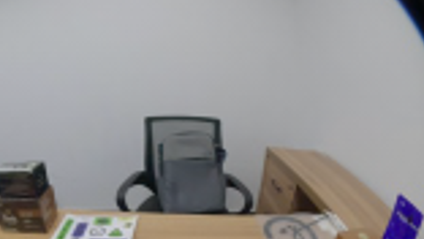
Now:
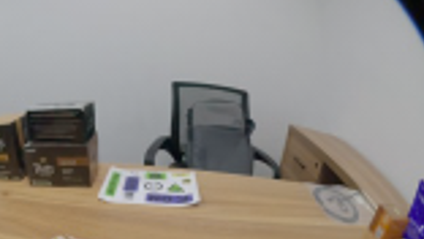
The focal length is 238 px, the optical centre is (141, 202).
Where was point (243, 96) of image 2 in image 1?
[215, 124]
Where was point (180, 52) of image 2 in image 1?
[156, 85]
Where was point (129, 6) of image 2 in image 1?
[104, 42]
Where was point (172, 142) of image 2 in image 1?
[147, 176]
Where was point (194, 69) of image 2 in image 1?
[170, 100]
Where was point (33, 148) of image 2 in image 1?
[0, 202]
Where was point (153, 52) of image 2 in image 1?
[130, 87]
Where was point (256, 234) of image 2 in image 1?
out of view
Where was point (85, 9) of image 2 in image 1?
[64, 47]
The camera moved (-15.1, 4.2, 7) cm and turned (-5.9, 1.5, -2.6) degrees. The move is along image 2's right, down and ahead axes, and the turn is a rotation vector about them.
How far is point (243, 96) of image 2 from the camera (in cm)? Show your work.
Match in image 1: (215, 124)
Lens distortion: too large to triangulate
Depth ≈ 111.3 cm
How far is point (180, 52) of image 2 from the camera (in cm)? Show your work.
Match in image 1: (156, 85)
Lens distortion: too large to triangulate
Depth ≈ 131.3 cm
